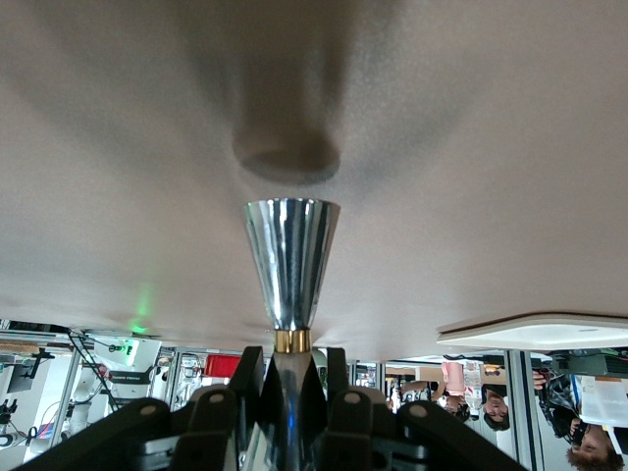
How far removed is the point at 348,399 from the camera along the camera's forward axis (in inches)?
4.60

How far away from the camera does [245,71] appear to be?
0.105m

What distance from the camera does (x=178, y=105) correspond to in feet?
0.395

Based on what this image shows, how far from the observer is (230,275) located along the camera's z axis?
0.338 m

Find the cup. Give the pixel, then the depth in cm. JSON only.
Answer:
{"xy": [292, 254], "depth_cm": 13.7}

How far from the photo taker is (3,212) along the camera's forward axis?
0.219 m

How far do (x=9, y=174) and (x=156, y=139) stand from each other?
0.088 metres

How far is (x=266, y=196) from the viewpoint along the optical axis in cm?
17.8

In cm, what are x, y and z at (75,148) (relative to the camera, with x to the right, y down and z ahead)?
(-9.5, -3.6, 14.9)

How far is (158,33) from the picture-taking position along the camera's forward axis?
9.4cm

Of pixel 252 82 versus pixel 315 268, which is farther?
pixel 315 268

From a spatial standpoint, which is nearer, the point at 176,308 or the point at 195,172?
the point at 195,172

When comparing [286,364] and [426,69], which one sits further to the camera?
[286,364]

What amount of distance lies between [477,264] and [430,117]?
0.564ft

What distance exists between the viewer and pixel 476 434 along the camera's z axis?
0.100m

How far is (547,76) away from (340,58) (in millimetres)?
55

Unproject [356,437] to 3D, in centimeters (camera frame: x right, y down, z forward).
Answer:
(1.0, 4.8, 9.2)

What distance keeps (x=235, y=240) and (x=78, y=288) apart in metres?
0.312
